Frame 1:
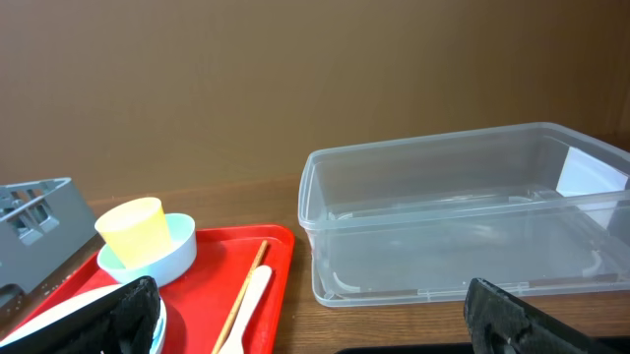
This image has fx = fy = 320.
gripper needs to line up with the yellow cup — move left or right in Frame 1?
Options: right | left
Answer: left
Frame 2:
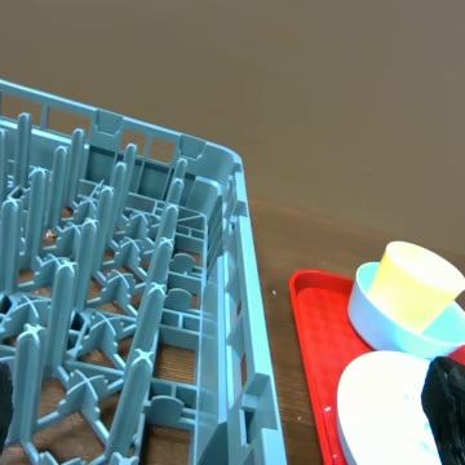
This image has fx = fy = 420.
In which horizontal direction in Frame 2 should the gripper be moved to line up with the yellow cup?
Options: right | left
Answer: right
